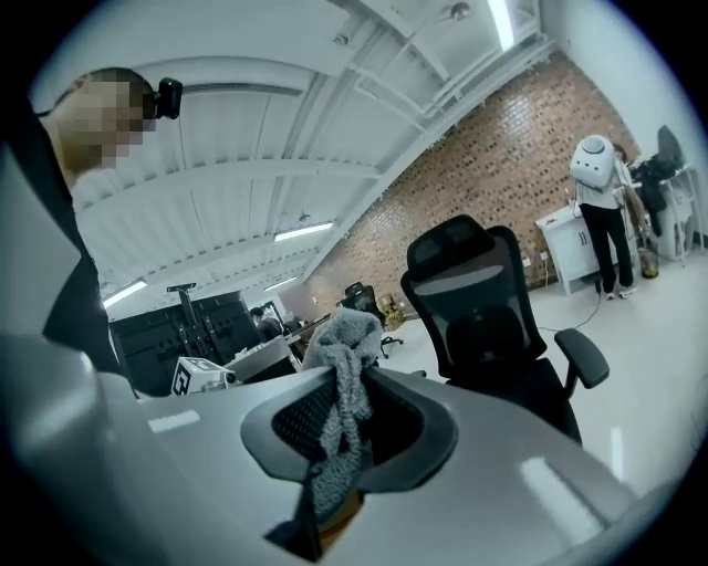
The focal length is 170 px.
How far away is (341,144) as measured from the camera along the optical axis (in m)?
1.799

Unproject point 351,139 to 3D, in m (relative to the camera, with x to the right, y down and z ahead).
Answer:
(-0.063, -1.872, 1.789)

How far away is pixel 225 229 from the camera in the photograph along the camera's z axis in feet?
6.885

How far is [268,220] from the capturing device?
254.3 centimetres

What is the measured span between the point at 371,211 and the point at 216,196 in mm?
2631

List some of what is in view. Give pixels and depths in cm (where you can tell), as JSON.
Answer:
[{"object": "chair", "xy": [487, 331], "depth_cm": 56.2}, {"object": "grey cloth", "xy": [341, 409]}]

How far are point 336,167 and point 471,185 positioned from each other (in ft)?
6.167

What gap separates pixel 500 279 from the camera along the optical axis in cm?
51.5

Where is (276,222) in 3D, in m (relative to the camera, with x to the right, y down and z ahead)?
(-1.412, -1.068, 2.696)

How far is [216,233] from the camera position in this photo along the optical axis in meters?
2.056

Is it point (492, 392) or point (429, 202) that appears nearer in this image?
point (492, 392)

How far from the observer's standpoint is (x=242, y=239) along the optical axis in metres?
2.584

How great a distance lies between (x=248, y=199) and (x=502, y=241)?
8.524ft

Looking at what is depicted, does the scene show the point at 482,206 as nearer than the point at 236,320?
No

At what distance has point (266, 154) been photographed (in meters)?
1.417

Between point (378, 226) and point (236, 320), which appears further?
point (378, 226)

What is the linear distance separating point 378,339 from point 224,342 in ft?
4.745

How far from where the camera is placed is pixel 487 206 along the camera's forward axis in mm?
1770
